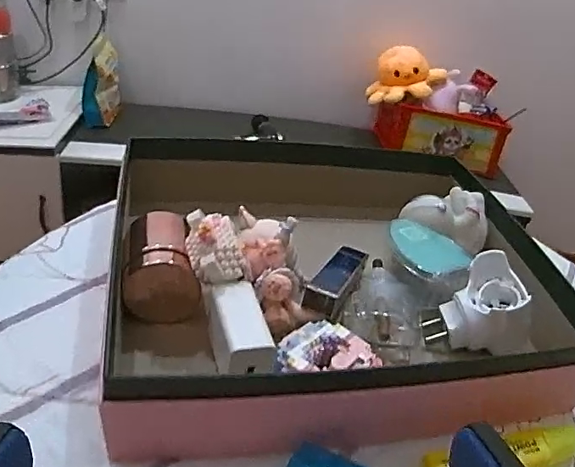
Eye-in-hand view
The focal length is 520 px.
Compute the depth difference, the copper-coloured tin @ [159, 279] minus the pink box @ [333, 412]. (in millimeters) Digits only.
51
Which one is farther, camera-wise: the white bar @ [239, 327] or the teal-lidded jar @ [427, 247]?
teal-lidded jar
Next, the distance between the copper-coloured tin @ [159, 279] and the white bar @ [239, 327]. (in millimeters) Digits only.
57
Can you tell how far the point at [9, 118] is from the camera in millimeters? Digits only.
1099
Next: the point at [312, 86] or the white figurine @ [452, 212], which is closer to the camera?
white figurine @ [452, 212]
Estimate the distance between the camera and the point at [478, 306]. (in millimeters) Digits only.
302
